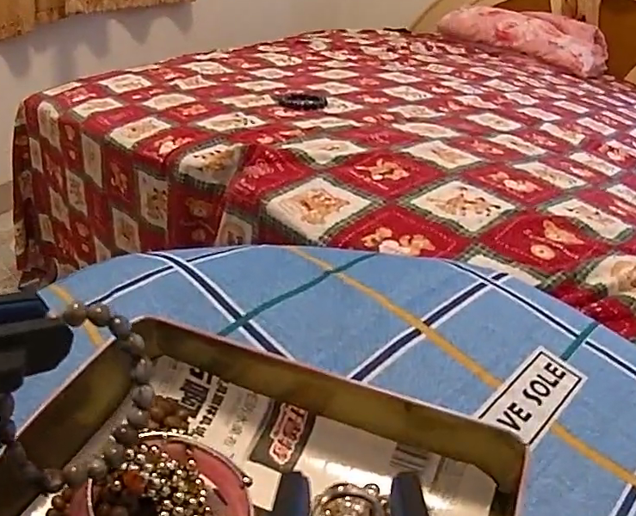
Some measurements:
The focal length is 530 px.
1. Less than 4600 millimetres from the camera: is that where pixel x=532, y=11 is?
yes
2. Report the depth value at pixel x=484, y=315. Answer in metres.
It's roughly 0.323 metres from the lens.
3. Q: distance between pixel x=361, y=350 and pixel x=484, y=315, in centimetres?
Looks like 8.7 centimetres.
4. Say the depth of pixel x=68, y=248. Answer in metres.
Approximately 1.046 metres.
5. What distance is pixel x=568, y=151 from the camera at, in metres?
Its depth is about 0.759 metres.
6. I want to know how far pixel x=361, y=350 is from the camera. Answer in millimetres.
I'd say 295 millimetres.
